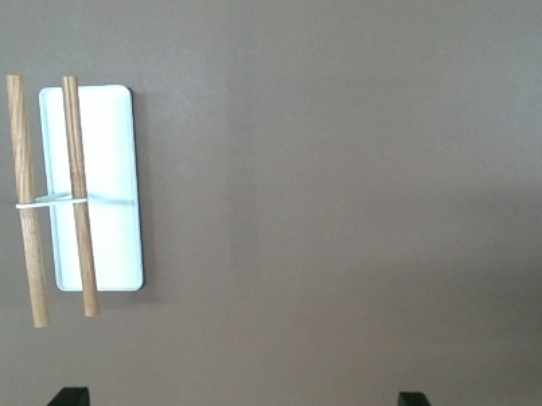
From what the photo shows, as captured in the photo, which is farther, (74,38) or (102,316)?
(102,316)

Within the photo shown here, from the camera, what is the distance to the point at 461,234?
59.5 cm

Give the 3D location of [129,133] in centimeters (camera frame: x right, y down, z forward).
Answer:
(-16.1, -7.9, 59.9)

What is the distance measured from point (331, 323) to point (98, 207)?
30.7 centimetres

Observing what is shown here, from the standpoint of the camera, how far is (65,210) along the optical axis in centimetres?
61.7

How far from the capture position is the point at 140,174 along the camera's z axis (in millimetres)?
612

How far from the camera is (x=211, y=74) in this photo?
59.2cm

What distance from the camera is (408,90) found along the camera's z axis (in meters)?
0.580

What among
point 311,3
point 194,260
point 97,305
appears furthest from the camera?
point 194,260

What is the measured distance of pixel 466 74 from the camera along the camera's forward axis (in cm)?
57.4

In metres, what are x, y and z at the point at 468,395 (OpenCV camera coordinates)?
(0.240, 0.234, 0.617)

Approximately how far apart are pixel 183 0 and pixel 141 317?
0.372 metres

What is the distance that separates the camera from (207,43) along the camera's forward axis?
58.9cm

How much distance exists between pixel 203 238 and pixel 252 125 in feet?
0.470

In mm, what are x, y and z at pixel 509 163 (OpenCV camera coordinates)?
(267, -44, 582)

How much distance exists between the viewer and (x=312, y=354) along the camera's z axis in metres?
0.624

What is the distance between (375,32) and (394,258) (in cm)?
25.4

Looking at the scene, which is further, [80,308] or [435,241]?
[80,308]

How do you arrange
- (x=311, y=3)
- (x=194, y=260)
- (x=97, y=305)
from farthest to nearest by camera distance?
(x=194, y=260) → (x=311, y=3) → (x=97, y=305)

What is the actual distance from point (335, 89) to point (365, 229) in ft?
0.531

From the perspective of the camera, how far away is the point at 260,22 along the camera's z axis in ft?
1.909

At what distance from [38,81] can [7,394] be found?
39.6 cm
